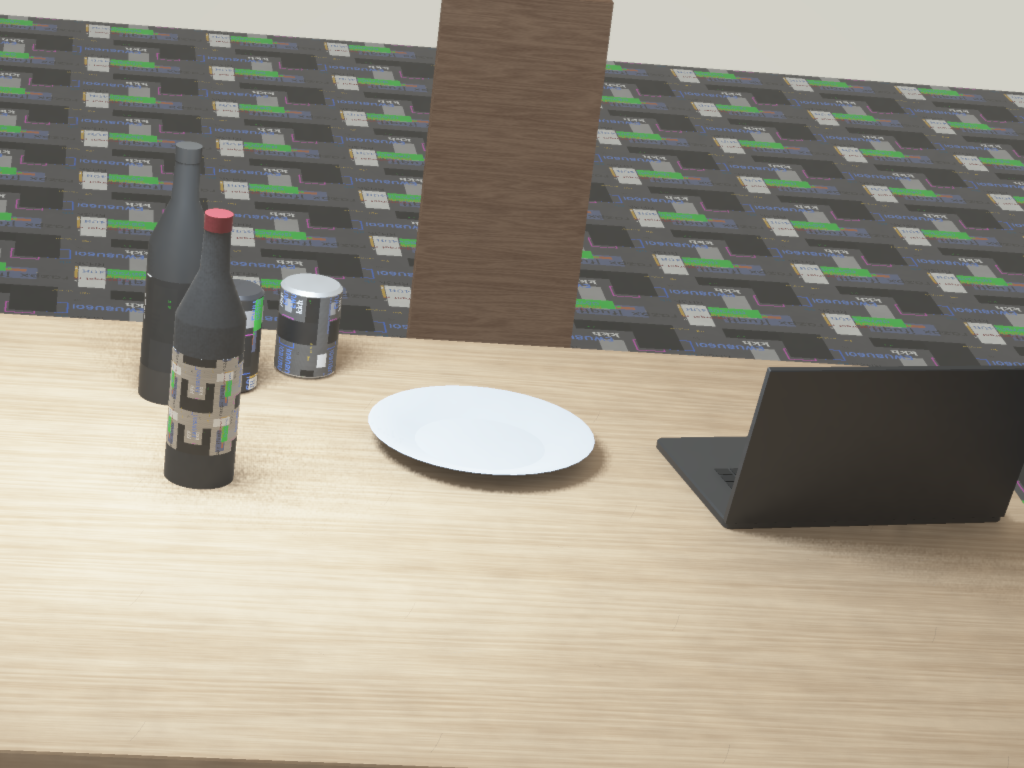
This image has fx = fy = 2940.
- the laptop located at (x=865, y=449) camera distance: 3.20m.
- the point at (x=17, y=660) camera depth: 2.75m.
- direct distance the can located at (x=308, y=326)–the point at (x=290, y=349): 0.04m.
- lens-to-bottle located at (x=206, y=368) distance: 3.11m.
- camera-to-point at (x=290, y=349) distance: 3.48m.
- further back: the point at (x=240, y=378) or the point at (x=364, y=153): The point at (x=364, y=153).
